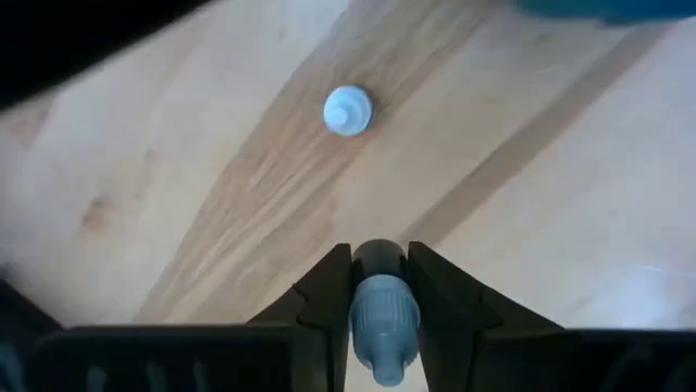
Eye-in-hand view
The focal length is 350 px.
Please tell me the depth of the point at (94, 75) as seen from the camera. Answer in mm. The point at (94, 75) lies at roughly 183 mm from the camera.
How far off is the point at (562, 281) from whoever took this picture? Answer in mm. Looking through the camera, the point at (562, 281) is about 172 mm away.
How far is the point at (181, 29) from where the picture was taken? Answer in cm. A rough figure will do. The range from the camera to the point at (181, 29) is 17 cm.
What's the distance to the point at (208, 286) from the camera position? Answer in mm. From the lens, the point at (208, 286) is about 215 mm away.
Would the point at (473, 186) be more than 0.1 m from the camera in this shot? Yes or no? yes
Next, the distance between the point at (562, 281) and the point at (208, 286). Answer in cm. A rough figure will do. From the point at (562, 281) to the point at (208, 286) it is 20 cm.
